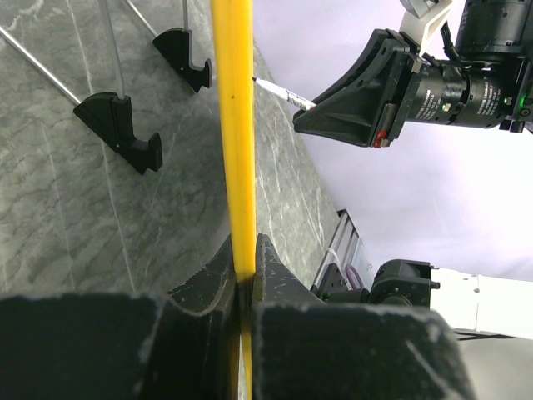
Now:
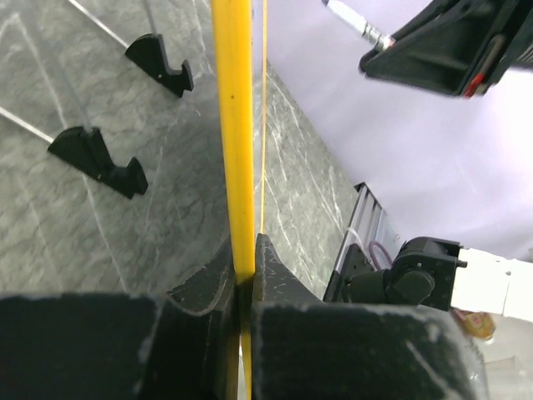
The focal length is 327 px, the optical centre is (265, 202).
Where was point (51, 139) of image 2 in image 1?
[78, 101]
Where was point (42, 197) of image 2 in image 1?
[61, 152]
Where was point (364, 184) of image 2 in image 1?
[345, 211]
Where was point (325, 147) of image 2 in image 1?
[315, 169]
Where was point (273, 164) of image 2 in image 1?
[270, 174]
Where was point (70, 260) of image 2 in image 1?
[79, 219]
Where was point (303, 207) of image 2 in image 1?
[292, 219]
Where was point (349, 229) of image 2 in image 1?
[329, 249]
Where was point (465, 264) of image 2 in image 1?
[437, 285]
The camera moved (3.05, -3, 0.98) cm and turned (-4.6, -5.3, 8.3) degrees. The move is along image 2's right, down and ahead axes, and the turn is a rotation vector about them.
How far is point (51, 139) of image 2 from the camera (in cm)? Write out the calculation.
Match in image 1: (78, 101)
Lens distortion: small
Without the rotation = (78, 101) rotated by (4.6, 5.3, -8.3) degrees = (98, 103)
Parallax in x = 98 - 51 = 47 px
Pixels from centre = 98 - 265 = -167 px
Depth = (focal length × move right - pixels from centre × move ahead) / parallax = (327 × 3.05 - (-167) × 0.98) / 47 = (997.35 - (-163.66)) / 47 = 1161.01 / 47 = 24.7 cm
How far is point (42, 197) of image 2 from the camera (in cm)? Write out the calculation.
Match in image 1: (61, 152)
Lens distortion: small
Without the rotation = (61, 152) rotated by (4.6, 5.3, -8.3) degrees = (92, 155)
Parallax in x = 92 - 42 = 50 px
Pixels from centre = 92 - 265 = -173 px
Depth = (focal length × move right - pixels from centre × move ahead) / parallax = (327 × 3.05 - (-173) × 0.98) / 50 = (997.35 - (-169.54)) / 50 = 1166.89 / 50 = 23.3 cm
